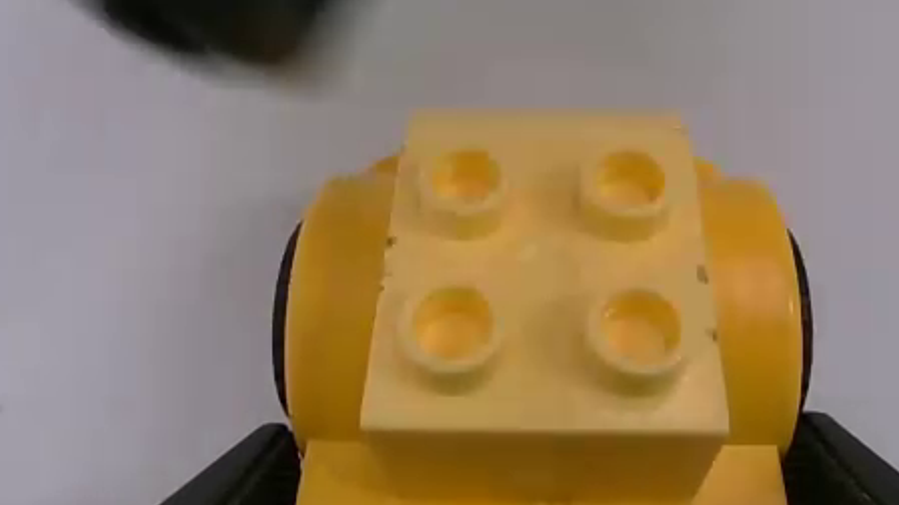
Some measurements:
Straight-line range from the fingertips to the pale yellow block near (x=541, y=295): 3.5 cm.
